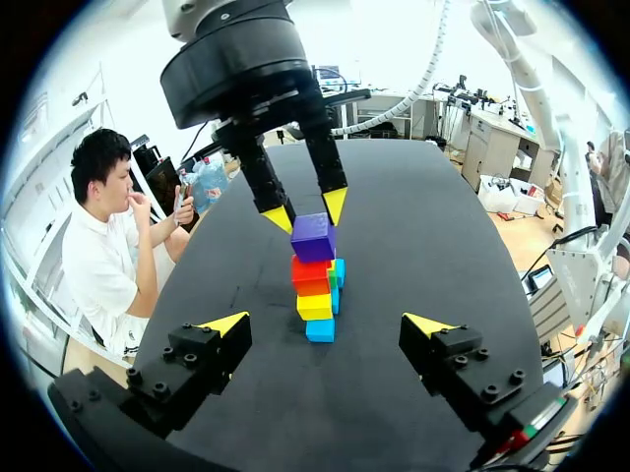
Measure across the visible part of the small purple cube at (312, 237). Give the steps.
Real size ≈ 4.2 cm
Edges: (309, 214), (316, 262)
Apparent size = sqrt((316 - 309)^2 + (262 - 214)^2) = 49 px
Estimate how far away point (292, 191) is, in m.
0.489
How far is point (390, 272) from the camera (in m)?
0.304
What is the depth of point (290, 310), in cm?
27.9
